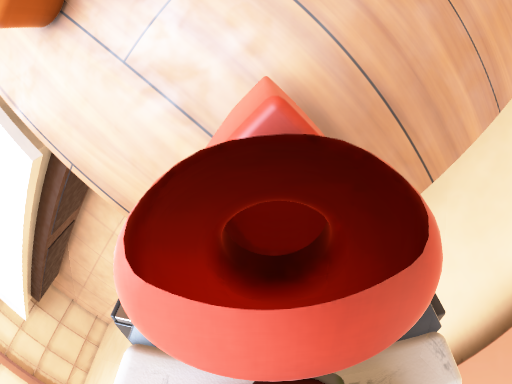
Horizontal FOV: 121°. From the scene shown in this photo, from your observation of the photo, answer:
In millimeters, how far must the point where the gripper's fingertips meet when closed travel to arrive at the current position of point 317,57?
94

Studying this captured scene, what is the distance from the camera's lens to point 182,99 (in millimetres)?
172

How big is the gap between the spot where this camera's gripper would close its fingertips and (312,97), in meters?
0.067

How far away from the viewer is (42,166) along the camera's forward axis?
2.081 ft

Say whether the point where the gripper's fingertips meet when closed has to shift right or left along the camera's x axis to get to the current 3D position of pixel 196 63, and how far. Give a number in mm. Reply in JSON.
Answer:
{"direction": "left", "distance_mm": 56}

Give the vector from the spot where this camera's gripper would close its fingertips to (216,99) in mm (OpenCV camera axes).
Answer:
(-42, -59, 4)

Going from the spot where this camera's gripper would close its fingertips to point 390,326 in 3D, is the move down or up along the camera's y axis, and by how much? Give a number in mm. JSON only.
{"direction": "down", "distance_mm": 25}

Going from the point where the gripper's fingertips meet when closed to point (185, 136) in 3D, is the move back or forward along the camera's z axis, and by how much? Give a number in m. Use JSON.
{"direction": "forward", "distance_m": 0.019}

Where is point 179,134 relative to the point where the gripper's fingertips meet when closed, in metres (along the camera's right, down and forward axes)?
(-0.074, -0.036, 0.018)

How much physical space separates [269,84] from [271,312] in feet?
0.166

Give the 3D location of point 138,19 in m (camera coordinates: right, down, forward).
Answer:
(-0.090, -0.133, 0.138)

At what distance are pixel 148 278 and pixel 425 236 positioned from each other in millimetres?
35

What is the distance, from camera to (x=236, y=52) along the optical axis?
15.4 cm

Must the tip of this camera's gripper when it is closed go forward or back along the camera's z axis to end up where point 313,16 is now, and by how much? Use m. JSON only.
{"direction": "back", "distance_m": 0.029}

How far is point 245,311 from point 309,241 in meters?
0.027

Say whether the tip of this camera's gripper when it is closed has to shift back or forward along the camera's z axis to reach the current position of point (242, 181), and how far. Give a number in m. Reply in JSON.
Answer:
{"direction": "back", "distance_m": 0.143}

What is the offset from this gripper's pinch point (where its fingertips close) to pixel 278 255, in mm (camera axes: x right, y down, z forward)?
(-8, 22, -123)

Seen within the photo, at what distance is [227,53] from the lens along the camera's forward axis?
15.5 centimetres

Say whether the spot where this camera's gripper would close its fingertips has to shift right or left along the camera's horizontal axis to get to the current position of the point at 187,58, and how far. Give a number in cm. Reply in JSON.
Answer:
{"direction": "left", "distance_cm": 6.3}

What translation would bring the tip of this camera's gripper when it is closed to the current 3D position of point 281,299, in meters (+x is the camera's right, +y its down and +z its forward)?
(-0.008, 0.027, -0.132)
